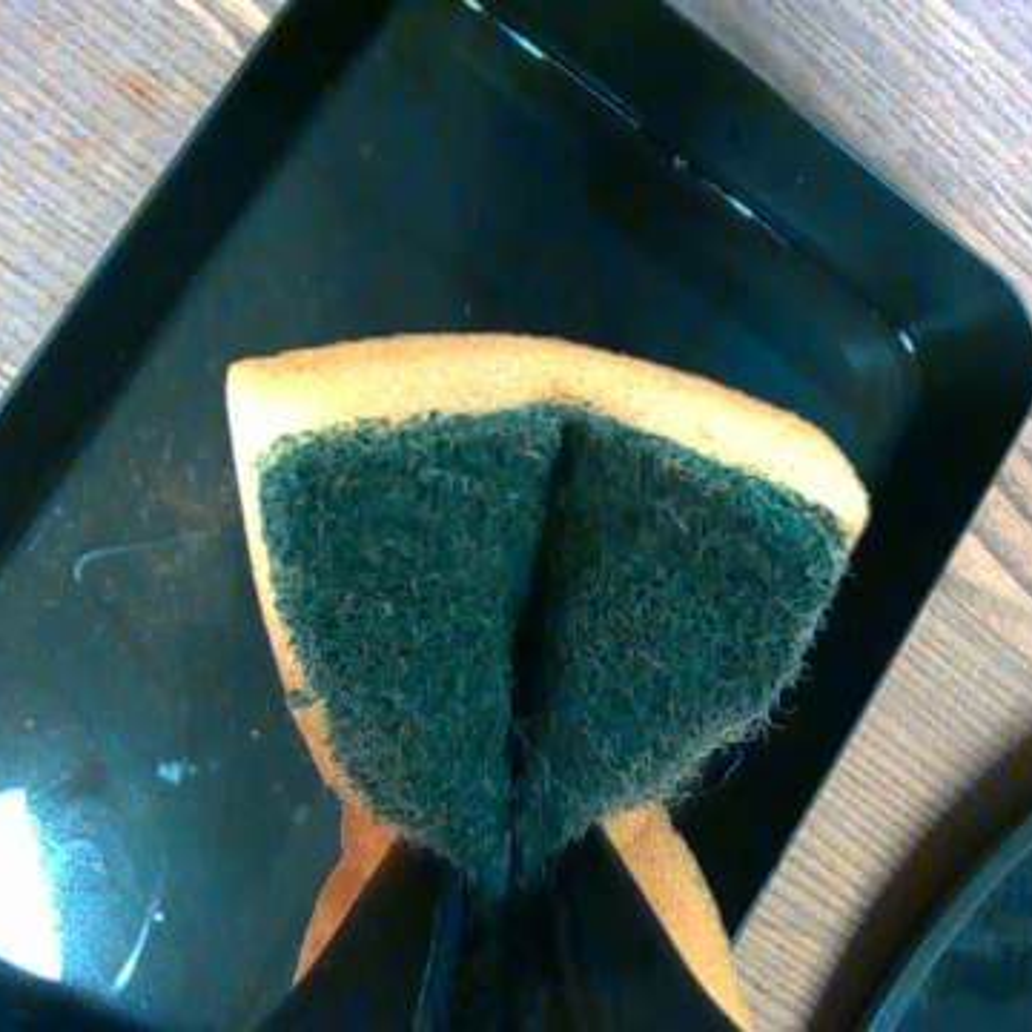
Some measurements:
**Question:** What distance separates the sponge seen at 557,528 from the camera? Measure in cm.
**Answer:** about 7.6 cm

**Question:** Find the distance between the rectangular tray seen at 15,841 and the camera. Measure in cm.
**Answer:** about 20.7 cm

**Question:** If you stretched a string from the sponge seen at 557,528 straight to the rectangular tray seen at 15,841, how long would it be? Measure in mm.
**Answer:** about 187 mm

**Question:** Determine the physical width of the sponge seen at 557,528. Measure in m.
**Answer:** about 0.046 m

